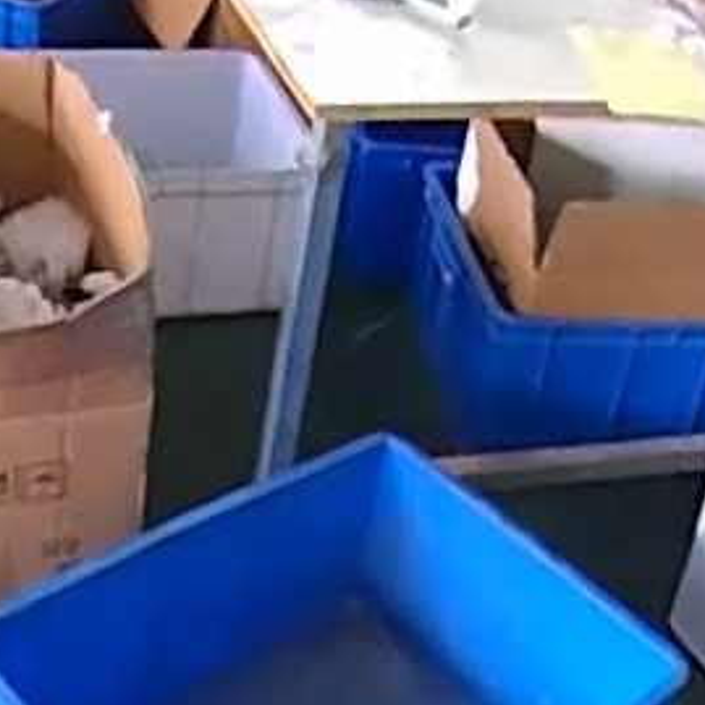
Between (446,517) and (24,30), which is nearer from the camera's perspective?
(446,517)

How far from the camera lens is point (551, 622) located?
1519 mm

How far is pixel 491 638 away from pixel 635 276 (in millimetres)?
508

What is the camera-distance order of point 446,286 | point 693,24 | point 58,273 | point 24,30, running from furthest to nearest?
point 24,30, point 446,286, point 58,273, point 693,24

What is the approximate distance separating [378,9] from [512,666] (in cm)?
68.2

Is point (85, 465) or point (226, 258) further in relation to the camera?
point (226, 258)

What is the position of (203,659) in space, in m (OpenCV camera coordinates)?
(-0.154, 0.313, 1.533)

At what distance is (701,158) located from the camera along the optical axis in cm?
178.6

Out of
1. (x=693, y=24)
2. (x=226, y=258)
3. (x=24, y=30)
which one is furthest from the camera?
(x=24, y=30)

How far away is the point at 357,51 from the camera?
4.288ft

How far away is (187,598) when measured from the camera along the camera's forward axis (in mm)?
1441

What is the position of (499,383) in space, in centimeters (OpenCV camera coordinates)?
(18.6, 3.9, 187.3)

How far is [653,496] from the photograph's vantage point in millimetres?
1735

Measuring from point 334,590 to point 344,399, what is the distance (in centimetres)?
31.6

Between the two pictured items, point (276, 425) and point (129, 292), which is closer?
point (129, 292)

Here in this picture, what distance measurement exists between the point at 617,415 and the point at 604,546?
0.712ft

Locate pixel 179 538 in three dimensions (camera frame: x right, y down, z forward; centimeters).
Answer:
(-16.5, 17.7, 141.4)

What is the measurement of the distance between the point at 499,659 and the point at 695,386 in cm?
53.1

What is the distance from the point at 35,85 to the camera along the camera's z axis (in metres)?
1.724

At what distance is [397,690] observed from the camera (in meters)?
1.582

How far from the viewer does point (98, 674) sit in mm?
1463

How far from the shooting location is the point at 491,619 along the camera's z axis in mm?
1559

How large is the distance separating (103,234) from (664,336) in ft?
2.356
